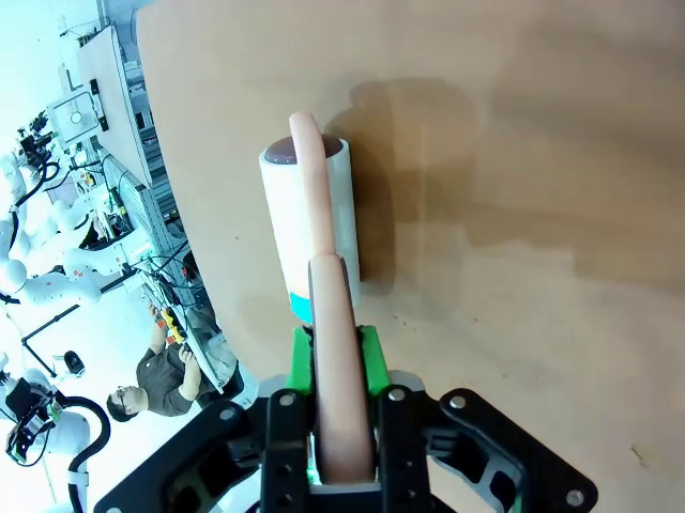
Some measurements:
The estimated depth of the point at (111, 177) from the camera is sixty-nine inches.
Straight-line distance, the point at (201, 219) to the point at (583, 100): seventeen inches.
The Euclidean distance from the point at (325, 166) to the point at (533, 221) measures three inches.
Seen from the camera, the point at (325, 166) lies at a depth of six inches.
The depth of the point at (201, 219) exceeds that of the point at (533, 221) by twelve inches.
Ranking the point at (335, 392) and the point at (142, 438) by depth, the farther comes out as the point at (142, 438).
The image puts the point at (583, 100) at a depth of four inches.
